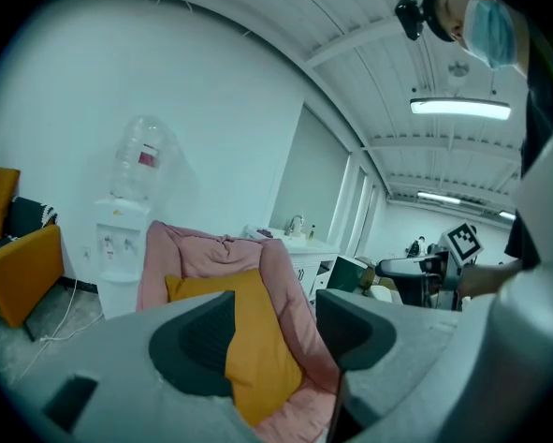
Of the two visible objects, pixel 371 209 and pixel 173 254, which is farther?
pixel 371 209

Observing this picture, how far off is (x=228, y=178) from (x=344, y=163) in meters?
2.330

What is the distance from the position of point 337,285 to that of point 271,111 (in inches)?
90.77

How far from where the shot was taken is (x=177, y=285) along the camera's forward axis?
0.352m

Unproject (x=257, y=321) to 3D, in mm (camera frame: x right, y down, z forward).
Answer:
(-65, 347, 426)

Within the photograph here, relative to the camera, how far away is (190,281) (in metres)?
0.387

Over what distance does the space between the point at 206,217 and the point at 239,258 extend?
0.671 meters

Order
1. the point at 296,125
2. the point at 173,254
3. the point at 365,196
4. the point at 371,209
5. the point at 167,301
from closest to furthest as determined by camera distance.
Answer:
1. the point at 167,301
2. the point at 173,254
3. the point at 296,125
4. the point at 365,196
5. the point at 371,209

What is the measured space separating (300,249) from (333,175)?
1.769m

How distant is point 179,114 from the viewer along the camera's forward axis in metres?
0.776

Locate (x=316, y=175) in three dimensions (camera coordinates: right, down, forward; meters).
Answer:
(0.596, -0.683, 2.001)

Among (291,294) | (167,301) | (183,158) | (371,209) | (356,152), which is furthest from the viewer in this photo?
(371,209)

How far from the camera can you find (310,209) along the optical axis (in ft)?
6.746

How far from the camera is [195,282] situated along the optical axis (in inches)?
15.53

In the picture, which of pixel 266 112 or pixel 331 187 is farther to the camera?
pixel 331 187

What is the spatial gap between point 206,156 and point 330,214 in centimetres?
217.0

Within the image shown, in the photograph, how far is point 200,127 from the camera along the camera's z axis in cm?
89.9

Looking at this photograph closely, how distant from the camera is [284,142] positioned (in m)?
1.389

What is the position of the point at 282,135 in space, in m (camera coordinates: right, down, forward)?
(0.058, -0.903, 1.347)

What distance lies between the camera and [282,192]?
1.645 metres

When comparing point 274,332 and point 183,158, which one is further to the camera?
point 183,158

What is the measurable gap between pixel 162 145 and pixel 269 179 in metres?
0.945

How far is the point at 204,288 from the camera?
39.3 centimetres
